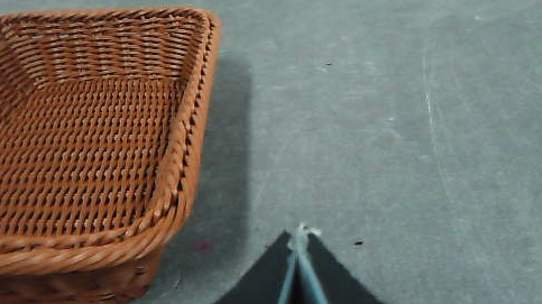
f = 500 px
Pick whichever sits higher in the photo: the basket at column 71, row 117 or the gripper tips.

the basket at column 71, row 117

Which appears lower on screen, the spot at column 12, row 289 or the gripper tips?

the spot at column 12, row 289

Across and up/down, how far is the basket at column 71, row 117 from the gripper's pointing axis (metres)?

left by 0.176, down by 0.048

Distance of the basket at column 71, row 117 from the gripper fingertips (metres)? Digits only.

0.312

